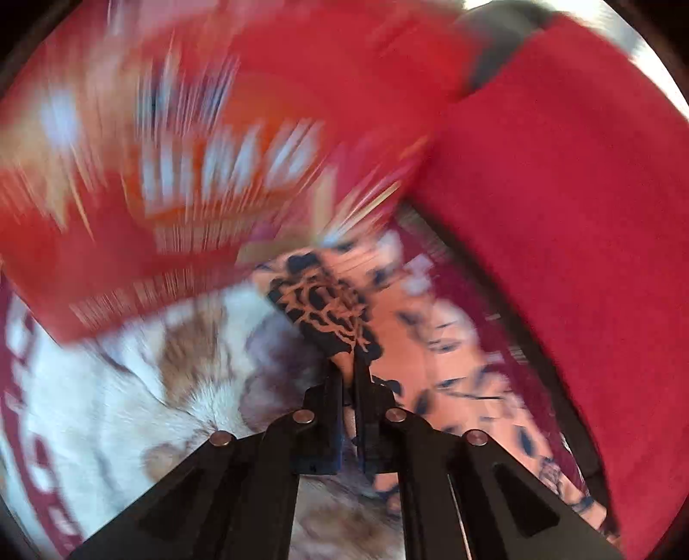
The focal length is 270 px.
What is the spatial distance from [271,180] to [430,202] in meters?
0.193

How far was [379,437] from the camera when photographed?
75mm

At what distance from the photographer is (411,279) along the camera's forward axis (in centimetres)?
19.6

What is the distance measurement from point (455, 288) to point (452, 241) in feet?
0.188

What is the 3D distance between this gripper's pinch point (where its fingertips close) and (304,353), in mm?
24

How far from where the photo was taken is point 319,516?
0.096m

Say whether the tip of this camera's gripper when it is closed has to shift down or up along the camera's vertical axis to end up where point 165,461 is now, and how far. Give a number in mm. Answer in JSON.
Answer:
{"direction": "down", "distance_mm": 46}

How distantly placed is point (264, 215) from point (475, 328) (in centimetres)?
17.1

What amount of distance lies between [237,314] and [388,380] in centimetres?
9.5

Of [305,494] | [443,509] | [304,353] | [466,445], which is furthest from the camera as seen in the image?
[304,353]

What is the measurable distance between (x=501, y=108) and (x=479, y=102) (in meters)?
0.026

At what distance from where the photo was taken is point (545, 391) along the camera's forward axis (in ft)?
0.603

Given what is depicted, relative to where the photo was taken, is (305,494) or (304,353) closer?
(305,494)

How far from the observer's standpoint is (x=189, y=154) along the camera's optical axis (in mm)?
72

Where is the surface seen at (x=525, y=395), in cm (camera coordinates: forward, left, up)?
(16.9, -15.0, -8.4)

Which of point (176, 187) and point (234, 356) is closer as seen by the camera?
point (176, 187)

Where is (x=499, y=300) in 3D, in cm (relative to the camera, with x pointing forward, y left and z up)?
(21.8, -14.7, -0.6)

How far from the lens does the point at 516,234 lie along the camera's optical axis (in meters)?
0.202

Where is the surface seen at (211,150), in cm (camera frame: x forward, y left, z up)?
(7.6, 4.7, 5.1)

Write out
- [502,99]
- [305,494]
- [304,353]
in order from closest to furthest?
[305,494] → [304,353] → [502,99]

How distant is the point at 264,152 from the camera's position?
90 mm

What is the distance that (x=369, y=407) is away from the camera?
86 millimetres

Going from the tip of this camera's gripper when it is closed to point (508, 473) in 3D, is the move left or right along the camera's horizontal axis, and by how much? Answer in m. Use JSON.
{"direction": "right", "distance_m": 0.046}

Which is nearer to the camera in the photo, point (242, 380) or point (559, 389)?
point (242, 380)

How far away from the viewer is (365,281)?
0.595 feet

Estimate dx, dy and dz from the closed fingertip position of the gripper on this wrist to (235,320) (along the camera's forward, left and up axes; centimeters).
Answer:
(1.1, 6.1, 2.0)

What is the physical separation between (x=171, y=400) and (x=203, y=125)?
0.125 m
